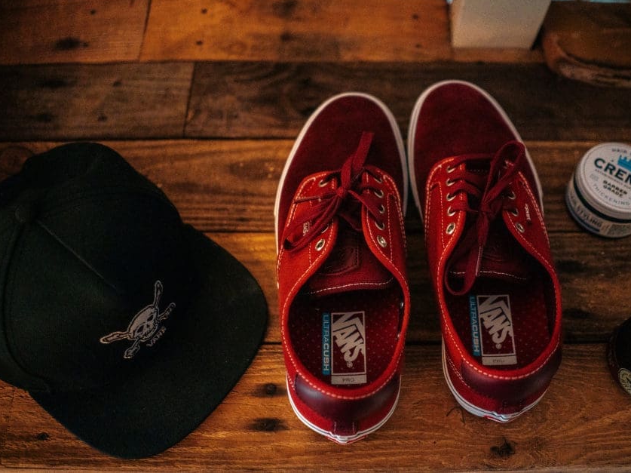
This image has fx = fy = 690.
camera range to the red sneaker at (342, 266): 54.9 cm.
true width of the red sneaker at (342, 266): 10.2 cm.
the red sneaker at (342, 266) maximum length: 28.1 cm.
